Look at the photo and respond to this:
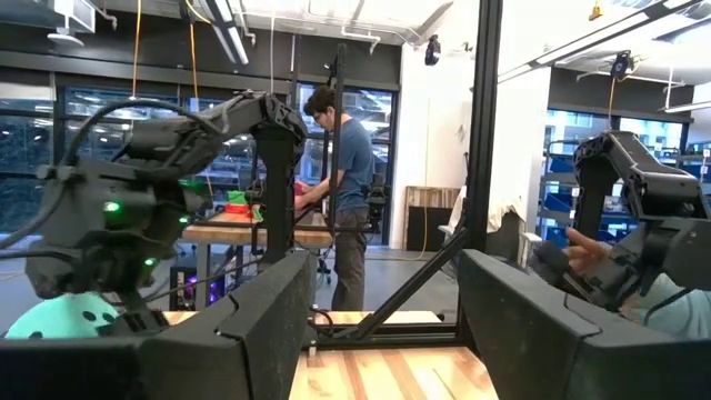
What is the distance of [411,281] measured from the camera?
686 millimetres

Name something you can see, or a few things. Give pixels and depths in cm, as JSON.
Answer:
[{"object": "person", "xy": [347, 206], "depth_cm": 203.3}]

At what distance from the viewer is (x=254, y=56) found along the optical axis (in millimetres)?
4497

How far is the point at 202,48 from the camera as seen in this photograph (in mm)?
4391

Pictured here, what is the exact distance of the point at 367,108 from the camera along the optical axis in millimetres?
4857

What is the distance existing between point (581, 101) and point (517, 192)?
296.9 centimetres

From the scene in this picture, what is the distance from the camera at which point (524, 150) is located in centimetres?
383.0

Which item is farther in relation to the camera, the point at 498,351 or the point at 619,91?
the point at 619,91

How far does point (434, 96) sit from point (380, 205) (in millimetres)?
3160

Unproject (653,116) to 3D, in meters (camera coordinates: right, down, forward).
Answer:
(3.940, -1.162, 4.729)

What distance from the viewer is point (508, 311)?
7.9 centimetres

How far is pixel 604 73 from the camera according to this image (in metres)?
4.694

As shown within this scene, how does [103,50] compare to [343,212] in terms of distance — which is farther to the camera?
[103,50]

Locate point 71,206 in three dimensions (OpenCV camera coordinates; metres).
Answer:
(-0.244, 0.002, 0.303)

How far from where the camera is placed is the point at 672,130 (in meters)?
4.699

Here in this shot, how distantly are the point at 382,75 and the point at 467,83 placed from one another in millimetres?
1105

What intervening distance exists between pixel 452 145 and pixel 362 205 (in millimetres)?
2966
